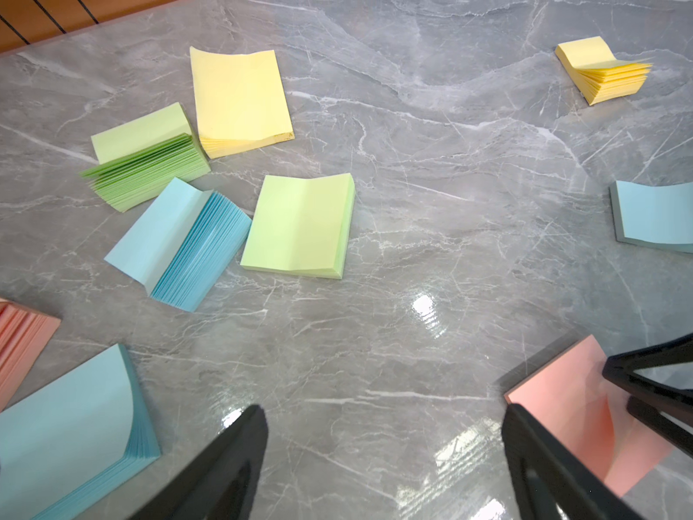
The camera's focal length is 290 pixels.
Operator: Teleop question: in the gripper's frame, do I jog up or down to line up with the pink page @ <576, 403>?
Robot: down
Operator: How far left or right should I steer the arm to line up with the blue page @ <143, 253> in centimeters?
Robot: left: 18.0 centimetres
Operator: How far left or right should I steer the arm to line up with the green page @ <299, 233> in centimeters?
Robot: left: 6.8 centimetres
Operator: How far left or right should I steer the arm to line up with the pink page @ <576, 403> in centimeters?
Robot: right: 12.7 centimetres
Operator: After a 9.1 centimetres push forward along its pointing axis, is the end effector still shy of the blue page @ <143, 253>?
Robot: yes
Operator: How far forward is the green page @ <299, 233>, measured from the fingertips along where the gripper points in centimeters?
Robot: 14.6 centimetres
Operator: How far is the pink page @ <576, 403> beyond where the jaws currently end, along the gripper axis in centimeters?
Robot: 6.9 centimetres
